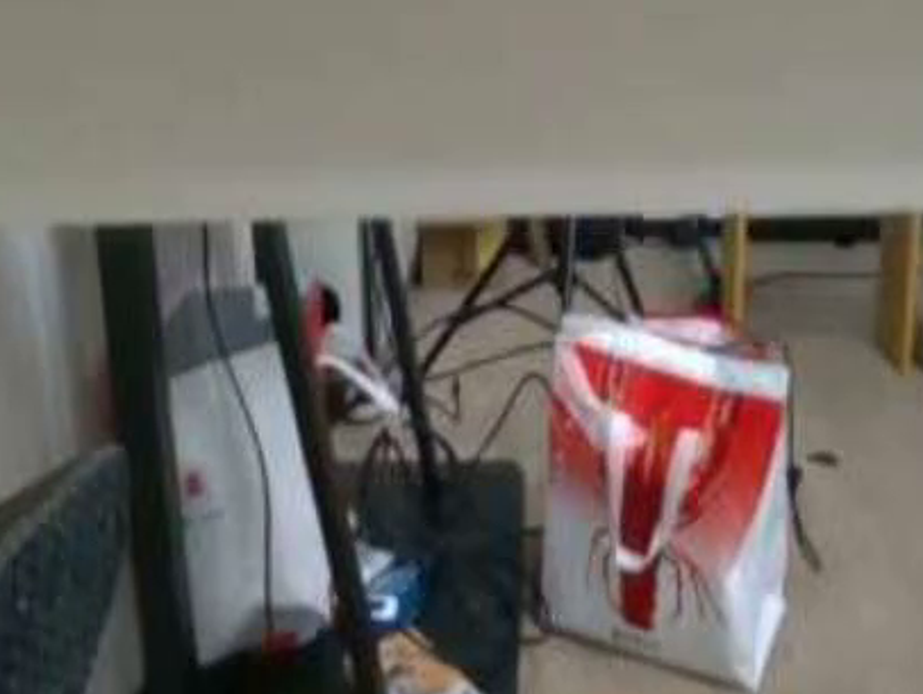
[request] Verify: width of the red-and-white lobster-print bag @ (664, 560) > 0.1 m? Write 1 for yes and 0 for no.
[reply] 1
